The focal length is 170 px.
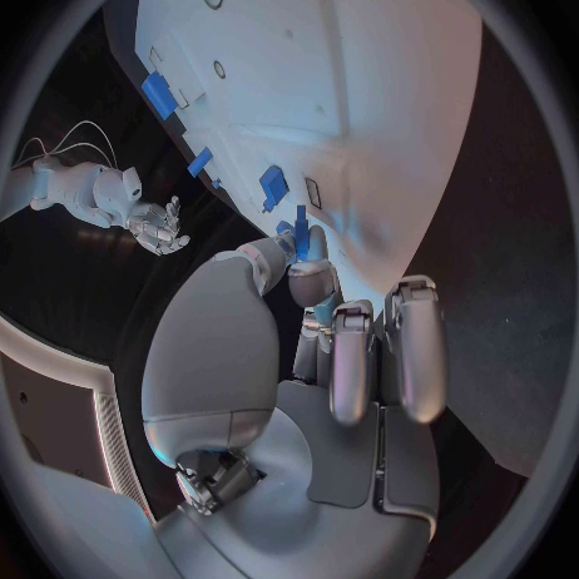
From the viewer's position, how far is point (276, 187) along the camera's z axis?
126 millimetres

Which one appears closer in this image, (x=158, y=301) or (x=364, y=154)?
(x=364, y=154)

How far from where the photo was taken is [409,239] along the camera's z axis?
0.083 m

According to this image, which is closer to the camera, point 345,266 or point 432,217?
point 432,217

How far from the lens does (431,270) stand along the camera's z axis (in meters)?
0.082

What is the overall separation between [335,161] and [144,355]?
3.770 feet

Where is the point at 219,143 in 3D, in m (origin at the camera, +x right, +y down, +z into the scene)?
(-0.090, -0.152, 0.177)

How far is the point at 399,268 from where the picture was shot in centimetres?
10.7

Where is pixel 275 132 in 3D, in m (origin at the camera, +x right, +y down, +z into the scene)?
(-0.010, -0.092, 0.103)

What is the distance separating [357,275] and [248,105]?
0.509 feet

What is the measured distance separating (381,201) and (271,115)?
7.7 cm

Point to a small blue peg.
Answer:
(300,238)

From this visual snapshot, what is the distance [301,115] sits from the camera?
0.226 feet

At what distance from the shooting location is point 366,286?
0.169 meters

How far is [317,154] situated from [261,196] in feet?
0.491

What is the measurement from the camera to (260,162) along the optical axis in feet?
0.469

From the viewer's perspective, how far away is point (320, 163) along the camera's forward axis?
0.087 metres

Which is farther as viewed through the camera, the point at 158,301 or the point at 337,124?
the point at 158,301
